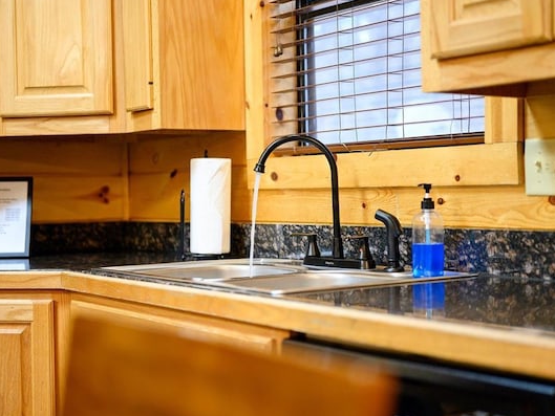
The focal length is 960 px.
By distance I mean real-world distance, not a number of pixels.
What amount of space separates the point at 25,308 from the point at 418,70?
3.83ft

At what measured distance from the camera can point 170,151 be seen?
318 cm

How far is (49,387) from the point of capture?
96.7 inches

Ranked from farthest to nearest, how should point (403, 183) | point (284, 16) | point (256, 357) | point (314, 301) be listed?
1. point (284, 16)
2. point (403, 183)
3. point (314, 301)
4. point (256, 357)

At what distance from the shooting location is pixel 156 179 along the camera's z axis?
3.25m

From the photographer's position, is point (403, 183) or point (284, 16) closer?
point (403, 183)

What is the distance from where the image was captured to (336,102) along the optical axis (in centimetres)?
265

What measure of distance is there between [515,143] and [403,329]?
0.75 metres

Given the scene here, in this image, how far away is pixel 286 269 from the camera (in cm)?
241

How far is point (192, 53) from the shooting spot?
2723 millimetres

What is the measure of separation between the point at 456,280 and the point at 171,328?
24.0 inches

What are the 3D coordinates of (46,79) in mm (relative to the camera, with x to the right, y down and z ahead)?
(-681, -381, 2819)

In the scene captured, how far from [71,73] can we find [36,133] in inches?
8.4

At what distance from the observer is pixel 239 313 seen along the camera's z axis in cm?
179

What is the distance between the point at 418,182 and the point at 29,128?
1.24m

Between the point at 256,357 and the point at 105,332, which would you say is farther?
the point at 105,332

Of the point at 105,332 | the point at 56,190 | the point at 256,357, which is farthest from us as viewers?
the point at 56,190

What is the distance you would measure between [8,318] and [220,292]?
2.74 ft

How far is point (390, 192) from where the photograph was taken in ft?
7.74

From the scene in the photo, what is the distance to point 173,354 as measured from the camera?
0.84 metres

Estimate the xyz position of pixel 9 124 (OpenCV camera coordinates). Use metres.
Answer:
(-0.80, -0.25, 2.85)

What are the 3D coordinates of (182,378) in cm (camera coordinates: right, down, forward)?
(-8, 15, 82)
